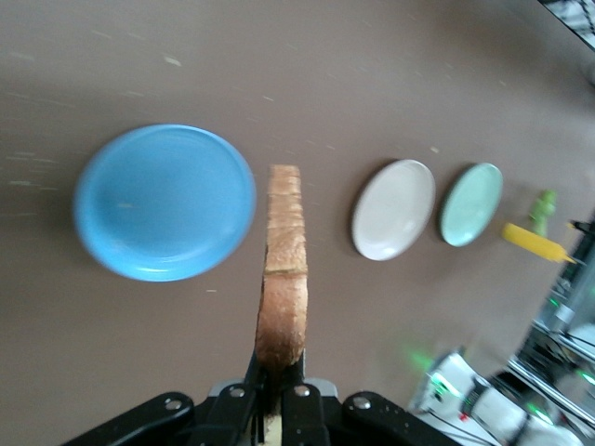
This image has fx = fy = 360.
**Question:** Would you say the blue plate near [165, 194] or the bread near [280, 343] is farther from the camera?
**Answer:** The blue plate

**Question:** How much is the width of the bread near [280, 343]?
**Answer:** 1.6 cm

